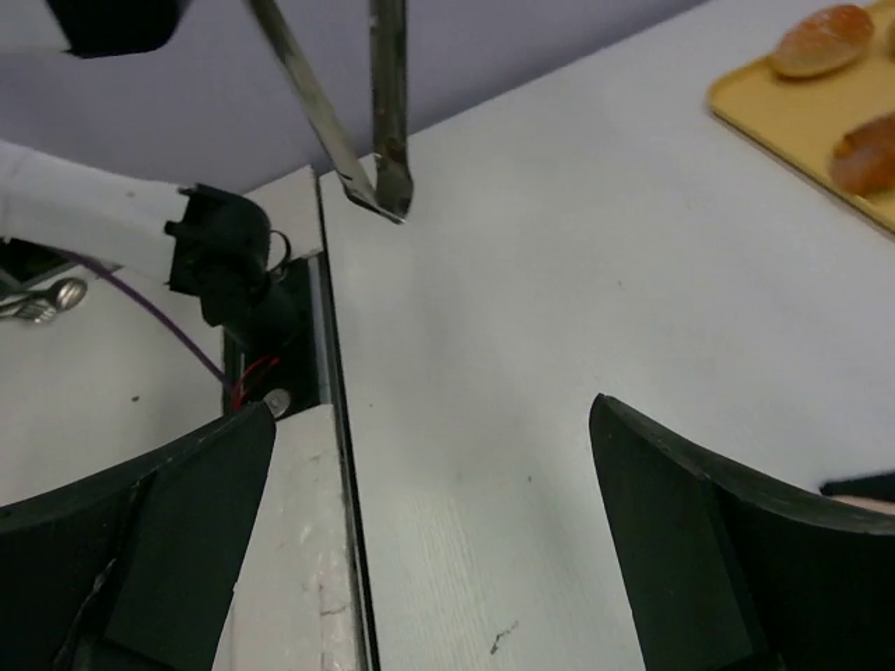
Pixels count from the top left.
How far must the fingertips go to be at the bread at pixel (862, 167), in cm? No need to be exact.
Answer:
42 centimetres from the fingertips.
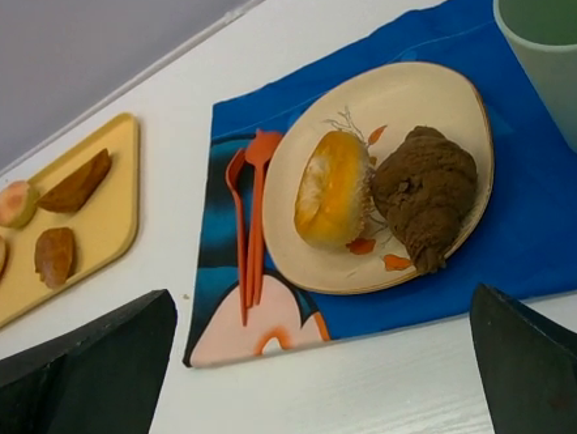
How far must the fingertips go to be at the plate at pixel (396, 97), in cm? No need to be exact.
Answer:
31 centimetres from the fingertips.
